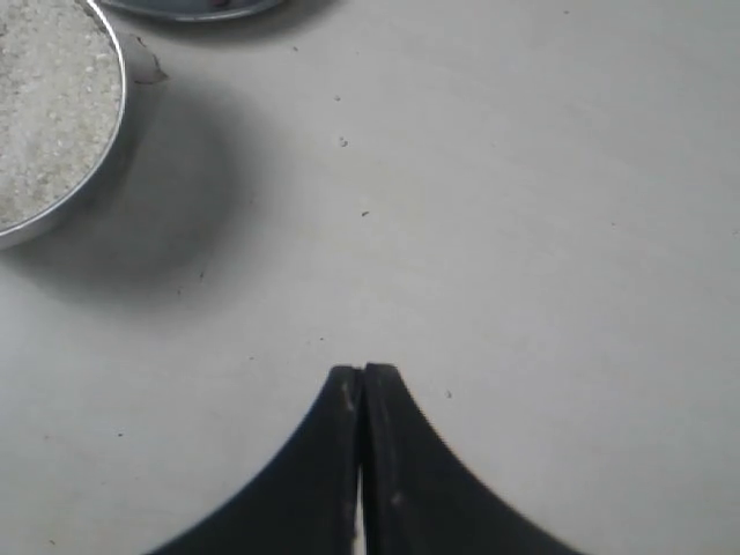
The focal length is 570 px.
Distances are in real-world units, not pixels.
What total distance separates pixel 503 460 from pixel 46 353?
9.38 inches

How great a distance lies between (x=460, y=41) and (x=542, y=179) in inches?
3.96

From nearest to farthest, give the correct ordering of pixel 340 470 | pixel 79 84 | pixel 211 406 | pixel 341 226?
1. pixel 340 470
2. pixel 79 84
3. pixel 211 406
4. pixel 341 226

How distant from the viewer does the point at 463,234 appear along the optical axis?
328mm

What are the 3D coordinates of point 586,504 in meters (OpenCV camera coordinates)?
(0.116, 0.133, 0.305)

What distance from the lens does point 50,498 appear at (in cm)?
26.9

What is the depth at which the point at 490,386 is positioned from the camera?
31.1 centimetres

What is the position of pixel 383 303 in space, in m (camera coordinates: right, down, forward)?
(0.008, 0.027, 0.313)

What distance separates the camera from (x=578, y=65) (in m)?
0.36

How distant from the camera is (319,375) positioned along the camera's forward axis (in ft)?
0.98

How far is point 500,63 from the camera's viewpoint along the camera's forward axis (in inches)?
14.04

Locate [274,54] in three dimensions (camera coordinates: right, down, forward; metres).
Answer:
(-0.055, -0.117, 0.336)

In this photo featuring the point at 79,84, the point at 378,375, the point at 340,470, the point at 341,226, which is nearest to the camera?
the point at 340,470

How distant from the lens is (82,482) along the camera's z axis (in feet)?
0.89

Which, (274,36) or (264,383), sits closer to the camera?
(264,383)

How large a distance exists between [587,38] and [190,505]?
35.7 centimetres

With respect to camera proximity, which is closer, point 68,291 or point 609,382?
point 68,291

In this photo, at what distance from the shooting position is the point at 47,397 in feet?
0.91

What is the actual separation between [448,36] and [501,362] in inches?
7.90

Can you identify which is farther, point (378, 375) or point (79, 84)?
point (79, 84)

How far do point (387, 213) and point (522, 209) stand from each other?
8.1cm

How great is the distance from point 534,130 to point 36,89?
0.27 m

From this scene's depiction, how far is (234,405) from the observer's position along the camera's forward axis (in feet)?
0.95
